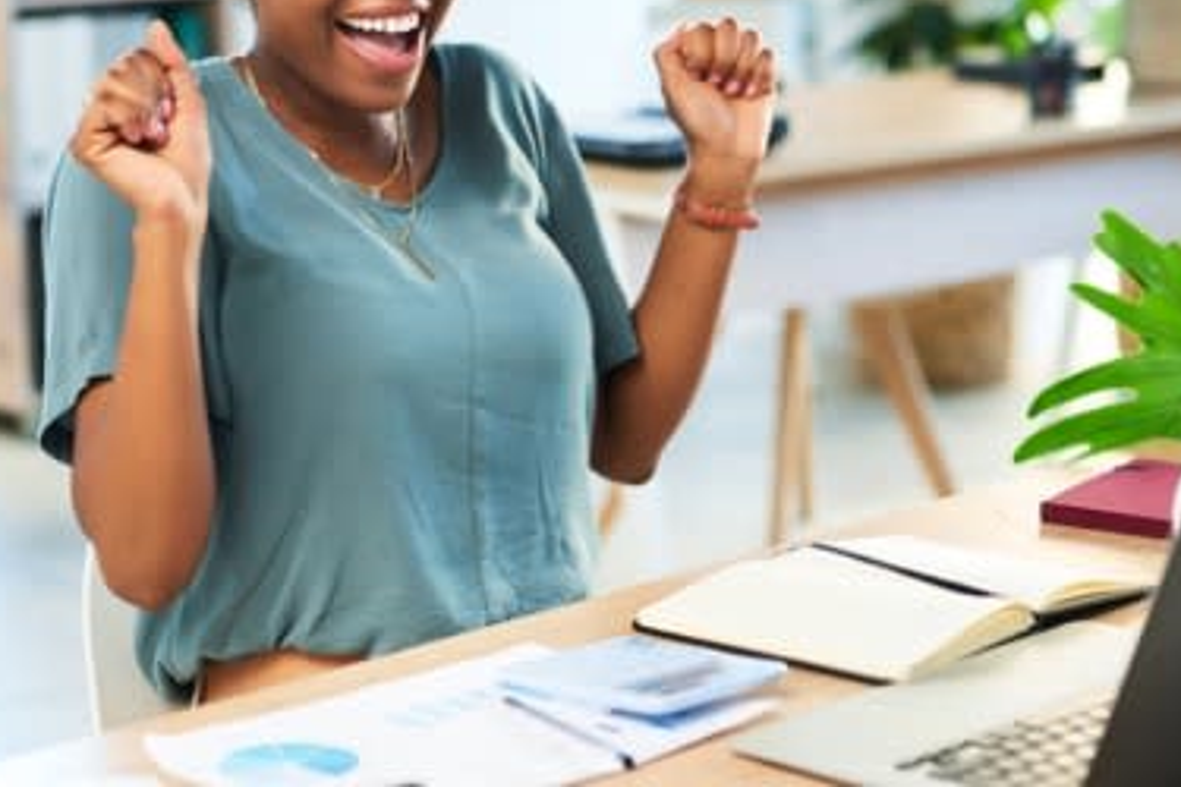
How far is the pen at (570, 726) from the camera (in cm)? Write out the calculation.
Opposite edges: (506, 695), (636, 765)
Physical size across the line of sight ≈ 8.7 cm
Apparent size = √((636 - 506)² + (765 - 695)²) = 148 px
Focal length ≈ 2990 px
Depth = focal length × physical size / apparent size = 2990 × 8.7 / 148 = 175.8 cm
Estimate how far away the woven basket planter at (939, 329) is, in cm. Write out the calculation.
Opposite edges: (852, 357), (1013, 328)
Physical size across the line of sight ≈ 35.2 cm
Apparent size = √((1013 - 852)² + (357 - 328)²) = 164 px
Depth = focal length × physical size / apparent size = 2990 × 35.2 / 164 = 641.8 cm
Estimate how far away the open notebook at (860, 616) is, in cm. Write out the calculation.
Opposite edges: (648, 603), (1139, 600)
Physical size across the line of sight ≈ 32.7 cm
Apparent size = √((1139 - 648)² + (603 - 600)²) = 491 px
Depth = focal length × physical size / apparent size = 2990 × 32.7 / 491 = 199.1 cm
